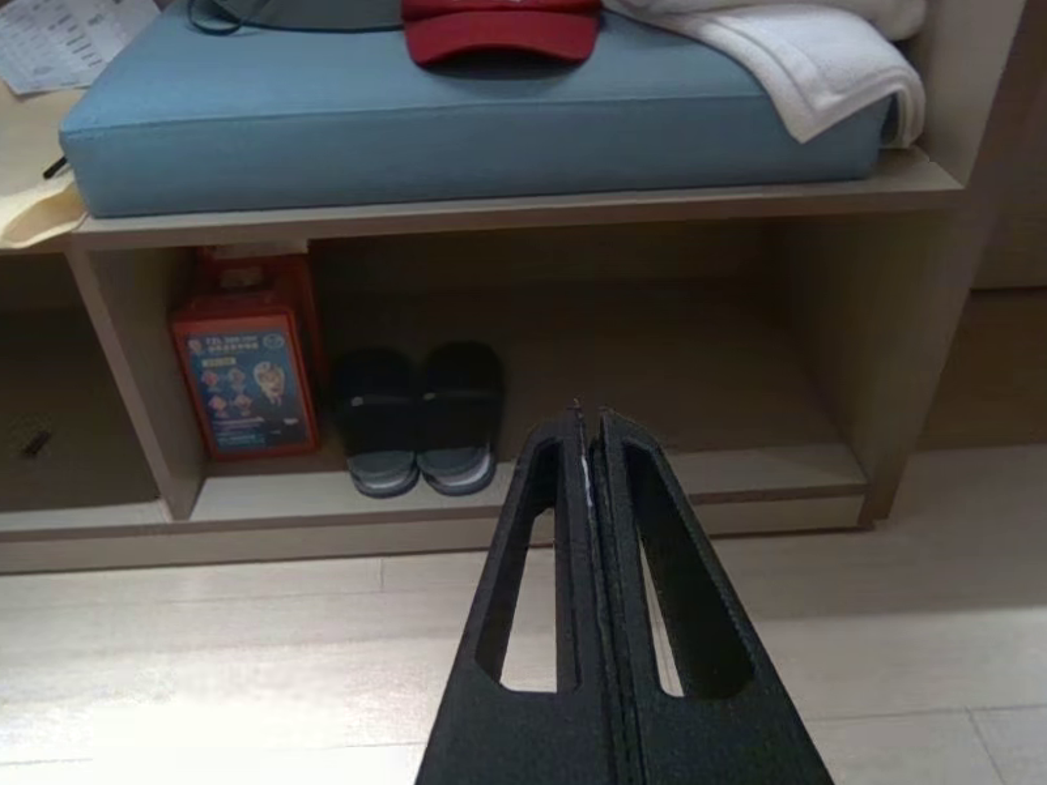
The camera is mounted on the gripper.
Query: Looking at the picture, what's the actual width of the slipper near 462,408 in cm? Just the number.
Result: 9.7
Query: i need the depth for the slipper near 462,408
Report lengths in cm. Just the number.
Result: 105.2
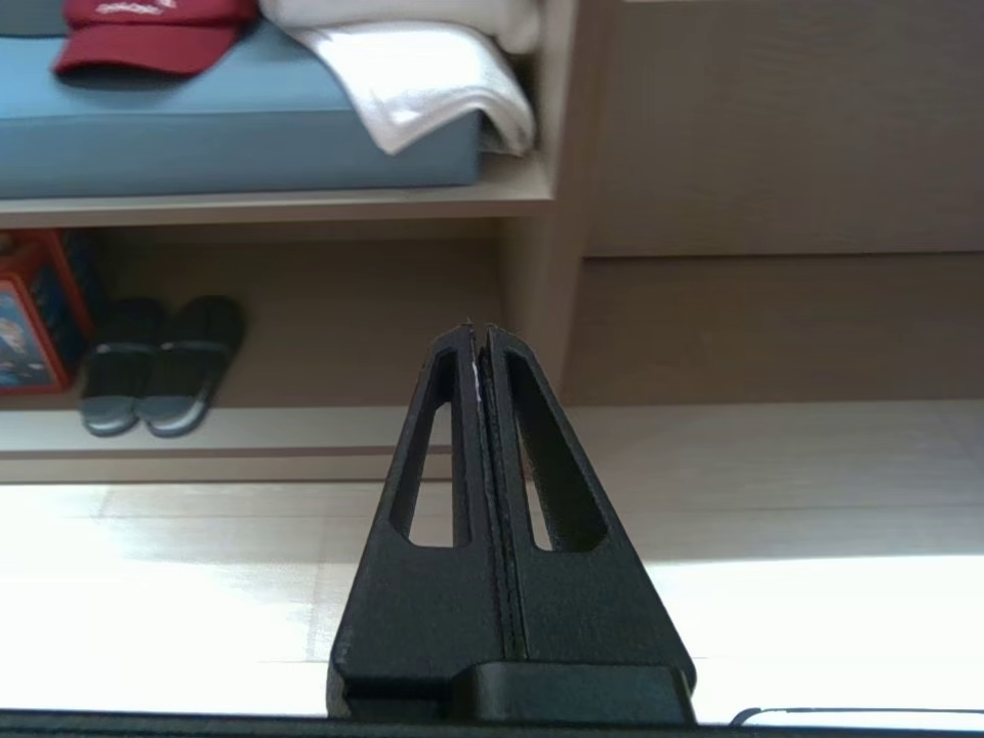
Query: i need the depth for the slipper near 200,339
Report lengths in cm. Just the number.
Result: 99.1
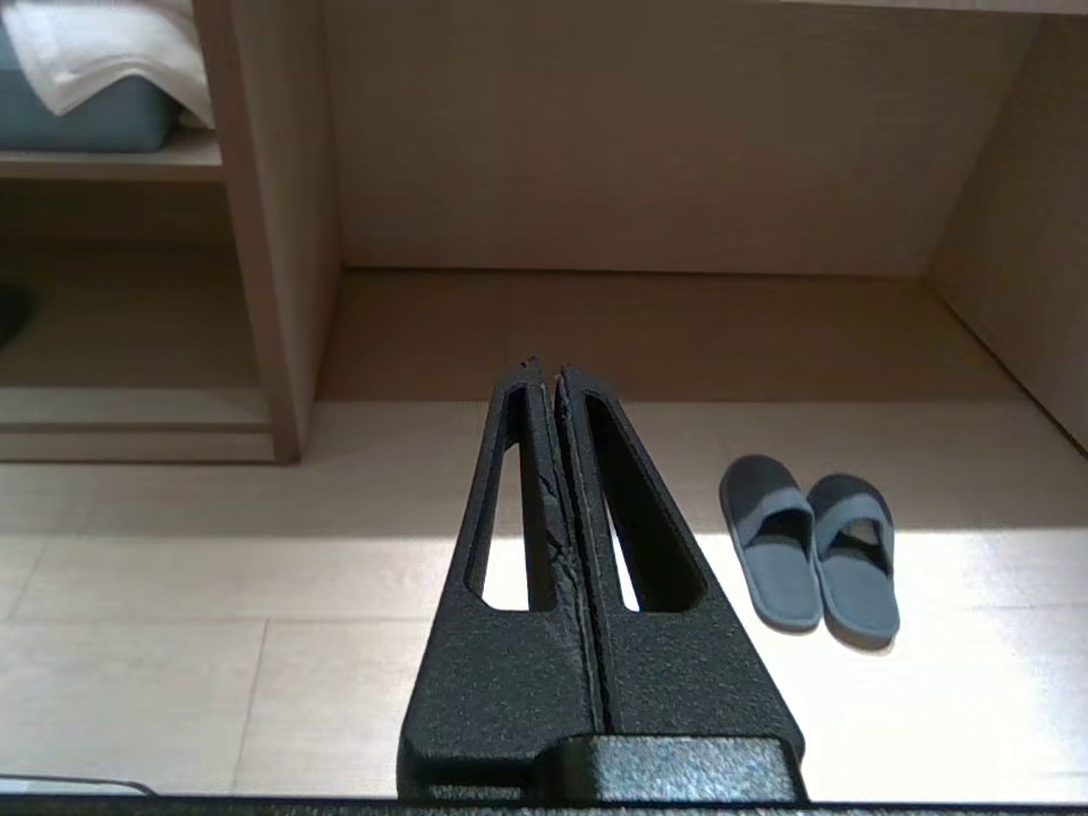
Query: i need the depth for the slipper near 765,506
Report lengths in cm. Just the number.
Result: 92.6
